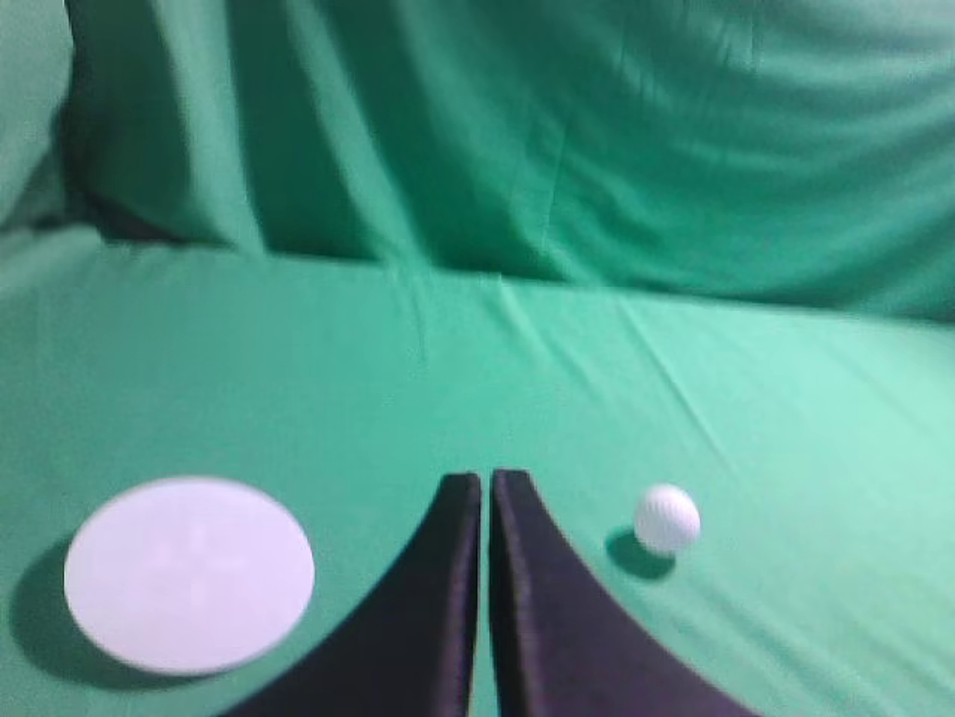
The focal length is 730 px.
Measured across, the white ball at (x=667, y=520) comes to 1.5 inches.
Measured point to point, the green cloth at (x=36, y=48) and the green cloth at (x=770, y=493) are 25.8 inches apart.
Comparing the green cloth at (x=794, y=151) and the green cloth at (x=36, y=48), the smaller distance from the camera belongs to the green cloth at (x=36, y=48).
